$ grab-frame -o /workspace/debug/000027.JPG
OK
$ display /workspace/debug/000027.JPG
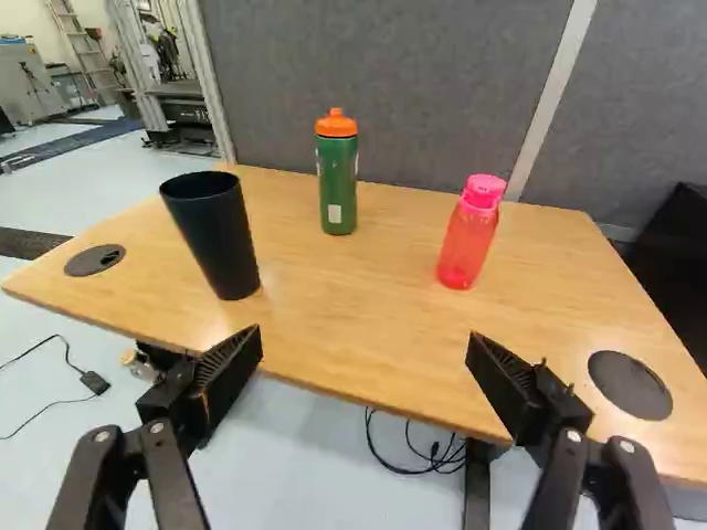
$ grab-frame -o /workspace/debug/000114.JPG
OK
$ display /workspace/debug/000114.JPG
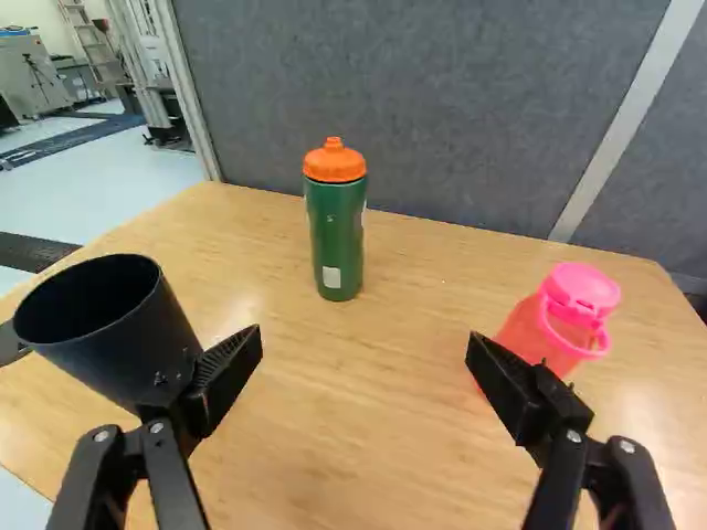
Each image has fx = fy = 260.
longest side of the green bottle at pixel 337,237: 21.9 cm.
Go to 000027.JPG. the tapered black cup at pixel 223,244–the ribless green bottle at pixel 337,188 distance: 22.5 cm.
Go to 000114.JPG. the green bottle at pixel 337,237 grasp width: 6.6 cm.
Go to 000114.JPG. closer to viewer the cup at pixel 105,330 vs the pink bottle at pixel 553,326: The cup.
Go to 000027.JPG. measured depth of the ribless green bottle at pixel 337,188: 47.8 cm.
